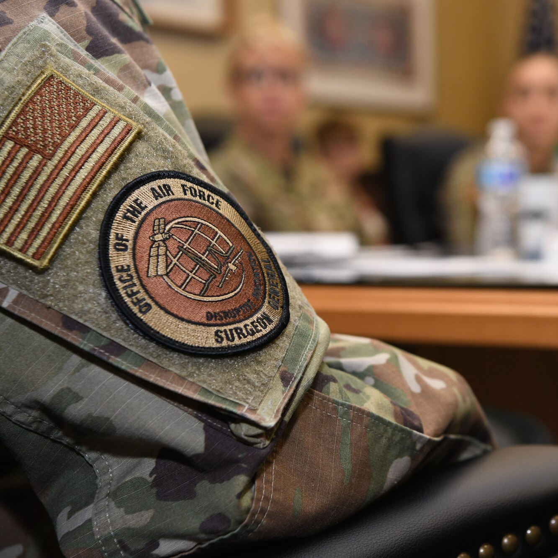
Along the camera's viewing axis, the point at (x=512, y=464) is 97.1 centimetres out.
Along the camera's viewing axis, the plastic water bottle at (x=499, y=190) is 177.2 centimetres out.
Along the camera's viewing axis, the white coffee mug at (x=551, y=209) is 167.6 centimetres out.
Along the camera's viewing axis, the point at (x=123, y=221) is 88.5 centimetres out.
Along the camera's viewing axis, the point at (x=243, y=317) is 90.0 centimetres out.
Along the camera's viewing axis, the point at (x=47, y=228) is 87.7 centimetres out.
